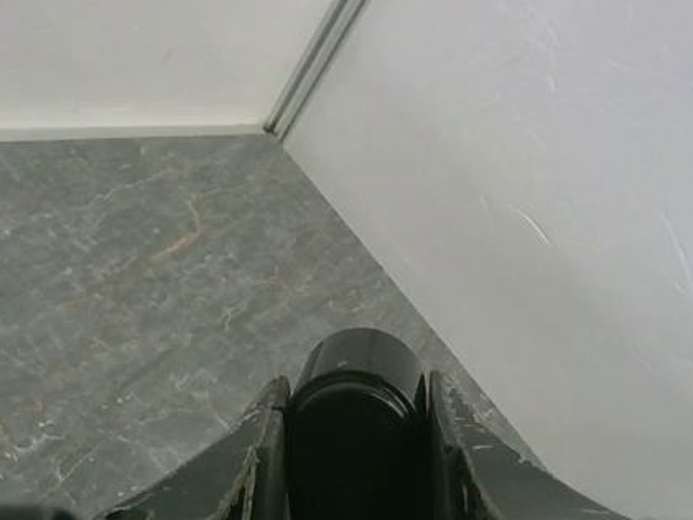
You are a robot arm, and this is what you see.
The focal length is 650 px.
(1) Could you work out the distance between point (667, 127) and point (404, 517)?
a) 24.4 inches
b) 11.1 inches
c) 7.5 inches
d) 16.5 inches
Solution: a
(2) What is the depth value of point (404, 517)?
a) 8.9 inches
b) 4.8 inches
c) 16.5 inches
Solution: b
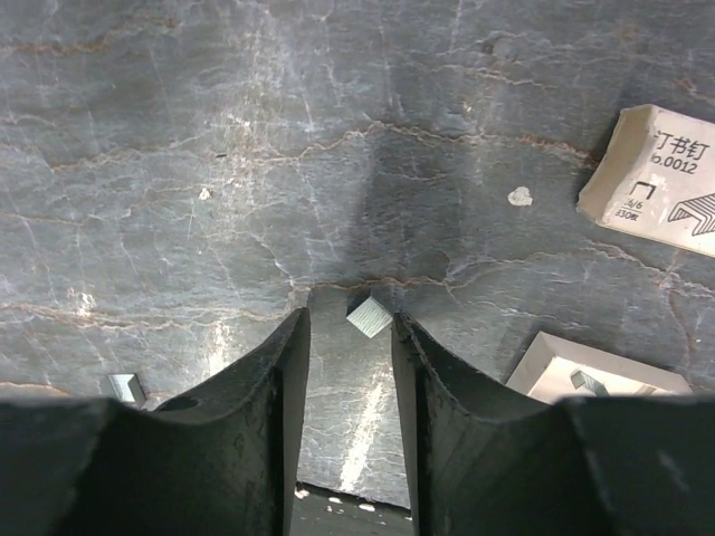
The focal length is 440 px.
(3) Could you work out the distance between point (123, 166) and point (25, 232)?
a) 0.5 inches
b) 1.9 inches
c) 0.8 inches
d) 1.2 inches
Solution: b
(4) What is the depth value of point (365, 442)?
a) 63.7 inches
b) 14.9 inches
c) 7.2 inches
d) 30.8 inches
Solution: c
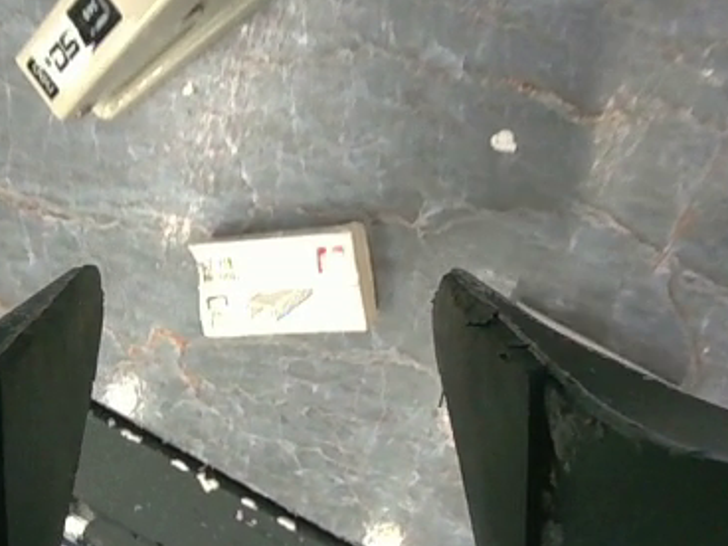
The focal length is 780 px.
(5) Could you work out the distance between point (315, 28) and point (448, 353)?
a) 4.8 inches
b) 7.7 inches
c) 3.0 inches
Solution: a
(6) What is the depth value of point (139, 256)?
a) 10.3 inches
b) 16.4 inches
c) 6.5 inches
d) 4.1 inches
Solution: a
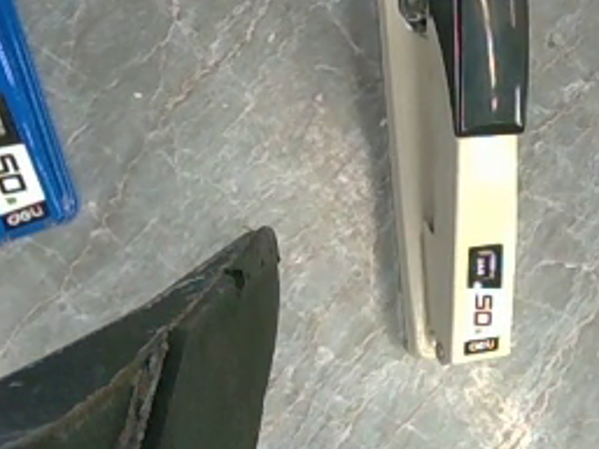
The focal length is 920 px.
(7) Could you work out the distance between point (476, 261) and point (462, 250)?
Solution: 0.3 inches
(8) What is the depth value of point (161, 403)?
a) 7.6 inches
b) 3.7 inches
Solution: b
